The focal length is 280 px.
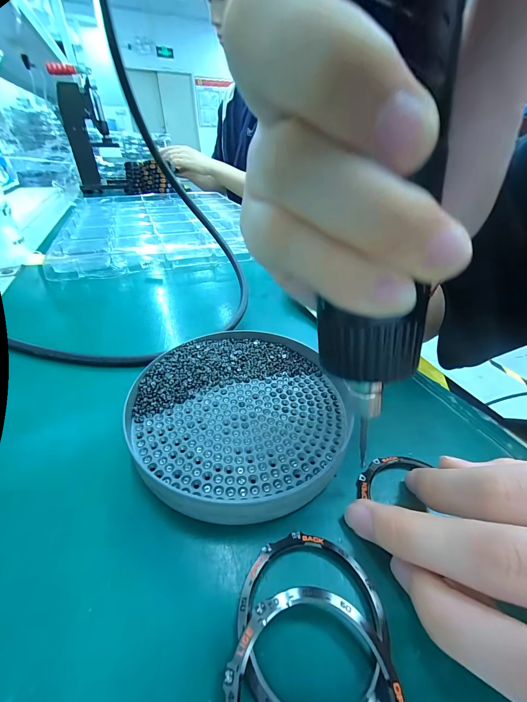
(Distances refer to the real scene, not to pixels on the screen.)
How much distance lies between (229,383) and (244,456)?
0.05m

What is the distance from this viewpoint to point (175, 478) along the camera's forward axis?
0.12m

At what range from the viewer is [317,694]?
0.08m

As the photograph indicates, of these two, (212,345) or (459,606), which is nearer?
(459,606)

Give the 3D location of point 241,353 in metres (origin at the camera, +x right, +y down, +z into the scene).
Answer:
(-0.014, 0.001, 0.183)

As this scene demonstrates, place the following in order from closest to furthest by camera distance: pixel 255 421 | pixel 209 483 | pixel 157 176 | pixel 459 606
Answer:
pixel 459 606, pixel 209 483, pixel 255 421, pixel 157 176

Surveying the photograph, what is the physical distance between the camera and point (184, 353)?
0.569 ft

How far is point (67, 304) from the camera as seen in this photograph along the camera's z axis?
0.36 m

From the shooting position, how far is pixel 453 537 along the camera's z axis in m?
0.08

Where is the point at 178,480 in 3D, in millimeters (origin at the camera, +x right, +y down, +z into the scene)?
(-36, 55, 120)

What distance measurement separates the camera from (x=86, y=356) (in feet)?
0.61

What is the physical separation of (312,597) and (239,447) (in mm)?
61

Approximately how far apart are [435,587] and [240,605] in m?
0.06

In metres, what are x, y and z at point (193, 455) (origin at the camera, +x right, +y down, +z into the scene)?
(-0.032, 0.048, 0.130)

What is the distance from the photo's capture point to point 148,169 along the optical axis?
2.193 feet

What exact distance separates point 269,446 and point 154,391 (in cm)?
6.9

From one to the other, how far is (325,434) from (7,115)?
9.265ft

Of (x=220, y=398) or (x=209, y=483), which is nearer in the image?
(x=209, y=483)

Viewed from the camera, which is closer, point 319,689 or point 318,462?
point 319,689

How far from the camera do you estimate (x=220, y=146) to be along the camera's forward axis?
1114 mm

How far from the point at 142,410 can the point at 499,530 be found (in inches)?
5.81

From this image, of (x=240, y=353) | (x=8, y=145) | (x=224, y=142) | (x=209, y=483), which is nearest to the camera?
(x=209, y=483)

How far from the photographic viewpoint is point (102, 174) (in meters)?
1.02
